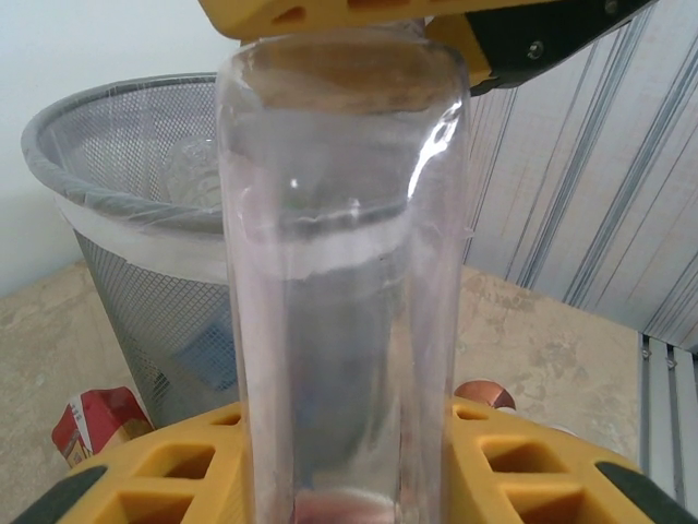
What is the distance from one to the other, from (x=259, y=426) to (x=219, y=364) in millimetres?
185

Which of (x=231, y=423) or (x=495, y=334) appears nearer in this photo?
(x=231, y=423)

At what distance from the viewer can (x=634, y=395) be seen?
0.481 m

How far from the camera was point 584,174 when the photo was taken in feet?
1.905

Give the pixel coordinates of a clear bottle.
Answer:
(344, 218)

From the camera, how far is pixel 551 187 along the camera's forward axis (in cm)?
61.1

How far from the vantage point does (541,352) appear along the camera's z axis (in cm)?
52.6

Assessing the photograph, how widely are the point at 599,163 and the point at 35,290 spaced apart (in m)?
0.754

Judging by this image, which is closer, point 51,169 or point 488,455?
point 488,455

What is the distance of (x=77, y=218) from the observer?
8.13 inches

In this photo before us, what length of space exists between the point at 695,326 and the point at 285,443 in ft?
2.399

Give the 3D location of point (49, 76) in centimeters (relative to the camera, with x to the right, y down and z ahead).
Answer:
(-34.3, -21.2, 48.9)

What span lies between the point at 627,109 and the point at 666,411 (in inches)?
14.14

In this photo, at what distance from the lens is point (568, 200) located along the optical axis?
1.989ft

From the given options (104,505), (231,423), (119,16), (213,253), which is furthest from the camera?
(119,16)

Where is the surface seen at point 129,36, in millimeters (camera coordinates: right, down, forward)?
(-281, -290, 548)

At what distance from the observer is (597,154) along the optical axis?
0.562m

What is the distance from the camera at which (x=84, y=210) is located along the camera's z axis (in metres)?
0.192
